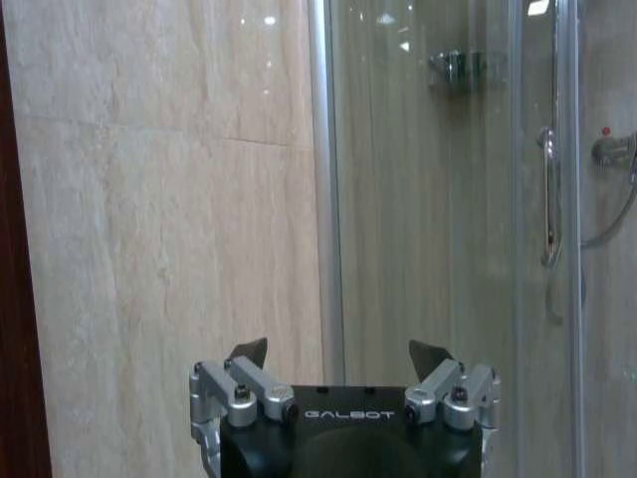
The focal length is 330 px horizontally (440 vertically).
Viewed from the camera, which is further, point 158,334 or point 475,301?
point 475,301

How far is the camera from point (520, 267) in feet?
1.67

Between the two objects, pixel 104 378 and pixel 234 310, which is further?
pixel 234 310

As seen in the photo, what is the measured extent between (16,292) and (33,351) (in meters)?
0.05

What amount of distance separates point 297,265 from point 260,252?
0.10 metres

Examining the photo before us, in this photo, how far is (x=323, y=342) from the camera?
0.72 meters

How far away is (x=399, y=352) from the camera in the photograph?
0.65m

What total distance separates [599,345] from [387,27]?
106.6cm

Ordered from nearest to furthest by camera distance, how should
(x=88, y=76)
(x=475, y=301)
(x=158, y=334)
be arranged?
(x=88, y=76) → (x=158, y=334) → (x=475, y=301)

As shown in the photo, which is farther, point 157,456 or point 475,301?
point 475,301

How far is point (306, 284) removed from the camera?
0.70 m

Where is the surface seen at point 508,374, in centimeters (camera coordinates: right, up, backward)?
(29.9, -16.3, -52.6)

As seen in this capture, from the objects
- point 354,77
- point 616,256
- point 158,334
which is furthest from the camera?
point 616,256

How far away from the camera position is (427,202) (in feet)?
1.97

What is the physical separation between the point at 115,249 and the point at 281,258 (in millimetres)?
291

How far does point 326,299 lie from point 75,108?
0.50 m

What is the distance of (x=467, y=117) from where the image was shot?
1.809ft

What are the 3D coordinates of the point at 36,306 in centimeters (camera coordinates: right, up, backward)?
(-33.1, -5.6, -37.2)

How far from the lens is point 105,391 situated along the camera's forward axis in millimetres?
424

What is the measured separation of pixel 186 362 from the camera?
505 millimetres

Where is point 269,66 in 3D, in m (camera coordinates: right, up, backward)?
(-0.105, 0.252, -0.624)

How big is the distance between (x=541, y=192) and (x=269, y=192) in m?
0.45

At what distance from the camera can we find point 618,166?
3.336 feet
